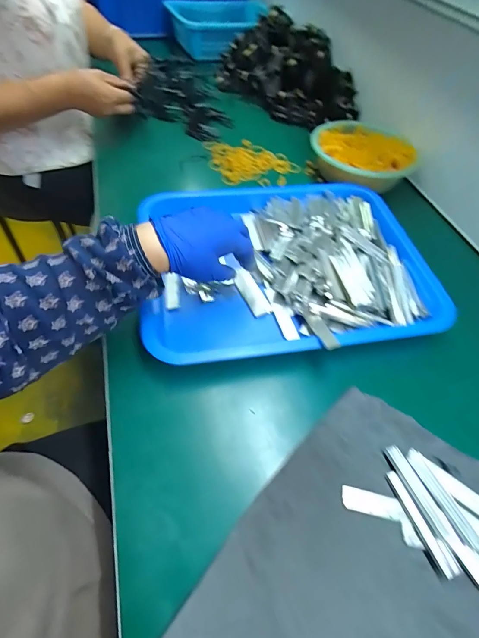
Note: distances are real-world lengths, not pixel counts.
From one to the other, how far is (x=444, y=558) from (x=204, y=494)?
212mm

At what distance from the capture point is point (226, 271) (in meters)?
0.384

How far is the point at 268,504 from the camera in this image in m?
0.302

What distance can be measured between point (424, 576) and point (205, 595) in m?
0.185

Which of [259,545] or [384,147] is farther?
[384,147]

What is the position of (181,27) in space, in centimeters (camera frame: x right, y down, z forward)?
(-15.4, -78.1, 89.5)

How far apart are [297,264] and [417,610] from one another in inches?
14.38

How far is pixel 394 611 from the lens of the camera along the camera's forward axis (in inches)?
10.48

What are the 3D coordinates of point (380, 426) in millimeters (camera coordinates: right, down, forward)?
(150, 114, 355)

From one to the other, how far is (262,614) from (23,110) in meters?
0.804

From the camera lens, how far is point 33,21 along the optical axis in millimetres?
571

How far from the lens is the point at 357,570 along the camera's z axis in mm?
280

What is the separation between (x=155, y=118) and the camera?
2.434 ft

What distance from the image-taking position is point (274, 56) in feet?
2.517

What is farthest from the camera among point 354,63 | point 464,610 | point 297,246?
point 354,63

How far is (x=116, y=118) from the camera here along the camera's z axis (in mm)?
727

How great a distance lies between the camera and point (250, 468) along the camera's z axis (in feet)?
1.050

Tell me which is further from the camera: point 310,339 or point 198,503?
point 310,339

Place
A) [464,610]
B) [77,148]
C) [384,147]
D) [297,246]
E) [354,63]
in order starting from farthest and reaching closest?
1. [354,63]
2. [77,148]
3. [384,147]
4. [297,246]
5. [464,610]

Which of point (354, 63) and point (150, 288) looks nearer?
point (150, 288)

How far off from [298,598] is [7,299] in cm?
34.6

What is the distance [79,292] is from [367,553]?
34.6 cm

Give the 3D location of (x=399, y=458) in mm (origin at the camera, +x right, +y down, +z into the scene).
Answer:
(161, 140, 336)
